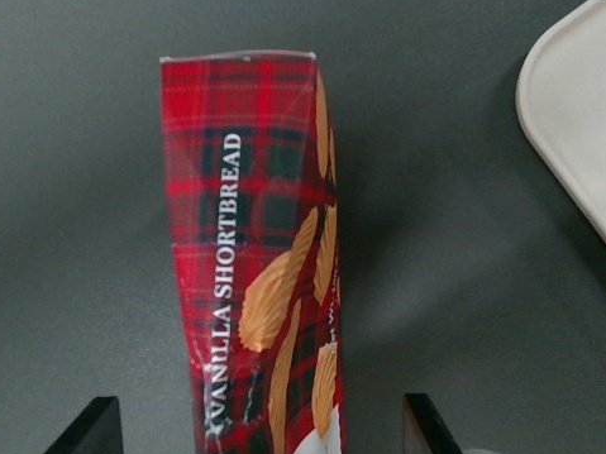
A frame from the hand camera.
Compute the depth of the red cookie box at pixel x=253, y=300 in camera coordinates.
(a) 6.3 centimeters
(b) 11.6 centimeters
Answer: (b)
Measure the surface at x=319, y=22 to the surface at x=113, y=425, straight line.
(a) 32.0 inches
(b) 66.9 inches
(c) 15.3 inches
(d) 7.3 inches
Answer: (d)
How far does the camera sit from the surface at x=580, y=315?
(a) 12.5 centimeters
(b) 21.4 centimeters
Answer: (b)
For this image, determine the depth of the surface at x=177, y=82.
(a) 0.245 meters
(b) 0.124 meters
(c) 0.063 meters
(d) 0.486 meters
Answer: (b)
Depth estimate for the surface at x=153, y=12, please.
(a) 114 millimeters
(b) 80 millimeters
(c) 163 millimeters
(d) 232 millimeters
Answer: (d)
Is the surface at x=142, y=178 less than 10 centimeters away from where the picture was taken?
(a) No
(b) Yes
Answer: (a)
